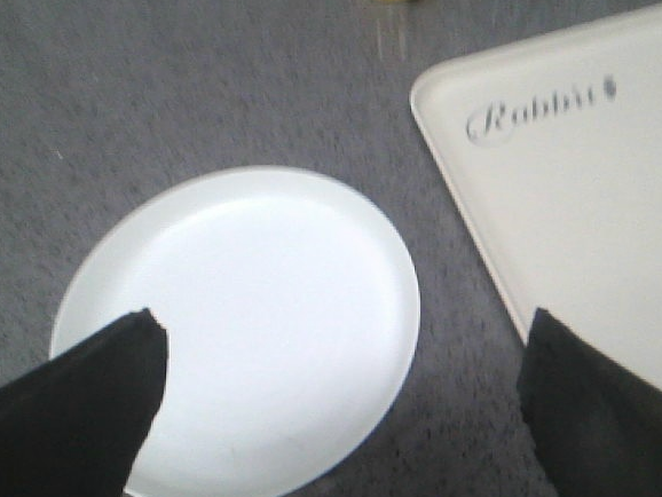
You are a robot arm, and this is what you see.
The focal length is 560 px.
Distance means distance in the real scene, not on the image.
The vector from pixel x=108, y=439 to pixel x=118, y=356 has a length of 0.013 m.
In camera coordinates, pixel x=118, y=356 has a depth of 0.094 m.
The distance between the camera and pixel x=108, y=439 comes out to 0.090 m.
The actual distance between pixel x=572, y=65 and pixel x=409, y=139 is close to 0.118 m.
